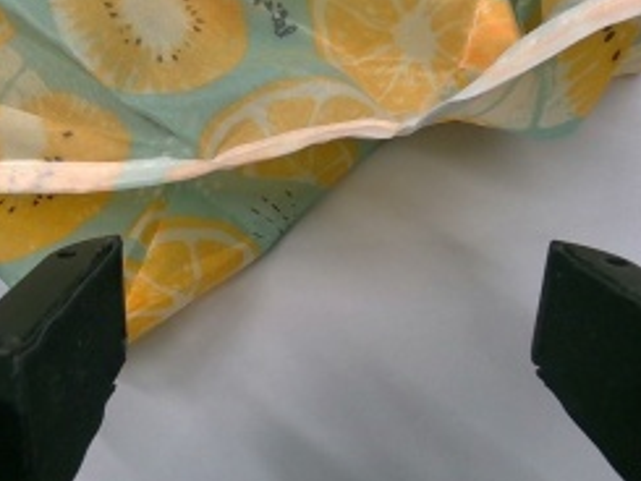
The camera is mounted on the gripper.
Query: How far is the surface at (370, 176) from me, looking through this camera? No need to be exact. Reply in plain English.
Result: I'd estimate 16 cm.
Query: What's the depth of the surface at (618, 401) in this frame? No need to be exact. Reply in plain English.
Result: Depth: 8 cm.
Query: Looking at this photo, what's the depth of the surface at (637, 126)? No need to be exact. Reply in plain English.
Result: Maybe 17 cm.
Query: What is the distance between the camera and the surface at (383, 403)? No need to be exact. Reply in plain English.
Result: Estimated at 13 cm.
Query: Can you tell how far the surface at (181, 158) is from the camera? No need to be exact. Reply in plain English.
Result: Its depth is about 11 cm.
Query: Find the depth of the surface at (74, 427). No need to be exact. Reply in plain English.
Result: Roughly 8 cm.
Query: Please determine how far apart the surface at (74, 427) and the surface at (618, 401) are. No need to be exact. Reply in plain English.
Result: I get 7 cm.
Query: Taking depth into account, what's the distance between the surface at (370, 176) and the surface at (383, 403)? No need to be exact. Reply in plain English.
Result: They're about 6 cm apart.
